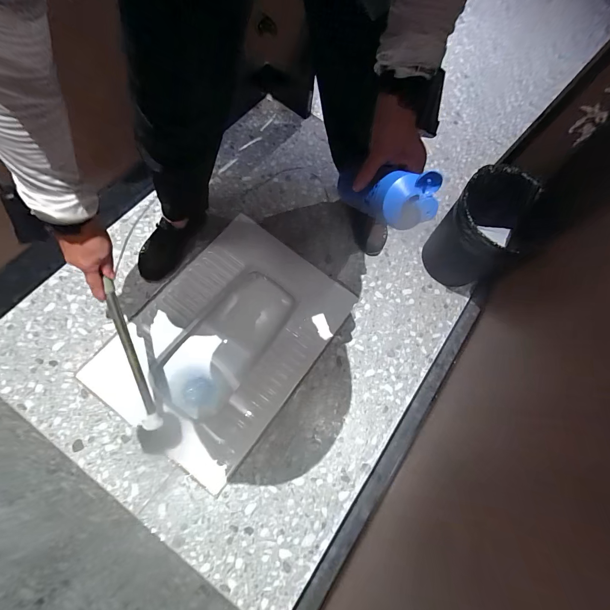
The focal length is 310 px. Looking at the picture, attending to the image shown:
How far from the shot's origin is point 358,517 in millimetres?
674

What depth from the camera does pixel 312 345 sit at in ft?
2.607

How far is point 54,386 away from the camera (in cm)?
70.1

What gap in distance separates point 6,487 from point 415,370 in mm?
823

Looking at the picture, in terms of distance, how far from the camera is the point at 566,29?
52.30 inches

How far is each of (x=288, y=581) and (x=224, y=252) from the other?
30.01 inches

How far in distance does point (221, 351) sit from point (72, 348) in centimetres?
34.4

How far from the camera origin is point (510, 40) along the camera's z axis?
1396mm

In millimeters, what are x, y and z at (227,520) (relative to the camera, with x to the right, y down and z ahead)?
(-164, 460, 656)

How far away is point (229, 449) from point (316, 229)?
0.624 m

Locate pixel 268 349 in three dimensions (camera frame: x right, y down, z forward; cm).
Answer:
(-9.5, 11.4, 79.6)

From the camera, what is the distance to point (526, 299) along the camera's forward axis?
1.997ft

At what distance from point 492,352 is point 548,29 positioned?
5.625 ft

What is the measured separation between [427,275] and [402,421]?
0.403m

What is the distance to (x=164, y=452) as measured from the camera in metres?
0.674

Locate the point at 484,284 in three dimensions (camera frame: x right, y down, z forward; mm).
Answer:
(465, -53, 798)

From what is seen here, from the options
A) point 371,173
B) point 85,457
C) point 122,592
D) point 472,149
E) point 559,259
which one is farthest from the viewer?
point 472,149

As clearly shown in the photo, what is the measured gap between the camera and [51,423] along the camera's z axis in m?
0.677

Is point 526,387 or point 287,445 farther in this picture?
point 287,445

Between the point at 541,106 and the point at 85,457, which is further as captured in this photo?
the point at 541,106

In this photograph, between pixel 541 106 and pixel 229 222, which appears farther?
pixel 541 106

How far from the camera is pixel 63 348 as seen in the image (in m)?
0.729

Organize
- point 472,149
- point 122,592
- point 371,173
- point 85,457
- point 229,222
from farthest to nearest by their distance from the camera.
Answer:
point 472,149 > point 229,222 > point 85,457 > point 122,592 > point 371,173
